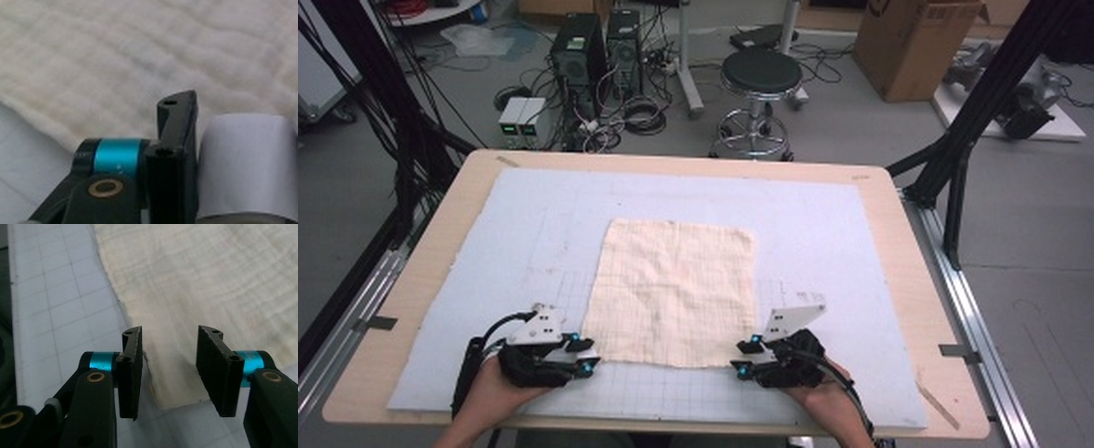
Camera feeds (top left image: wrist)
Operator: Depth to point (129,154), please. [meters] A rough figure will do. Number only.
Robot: 0.08
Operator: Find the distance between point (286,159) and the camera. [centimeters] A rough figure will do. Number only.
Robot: 9
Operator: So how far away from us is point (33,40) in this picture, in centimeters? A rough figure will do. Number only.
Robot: 14
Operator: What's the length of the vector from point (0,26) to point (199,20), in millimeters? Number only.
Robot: 67
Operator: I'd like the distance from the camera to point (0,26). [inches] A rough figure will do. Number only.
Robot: 6
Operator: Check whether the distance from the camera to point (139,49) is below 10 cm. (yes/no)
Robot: No.
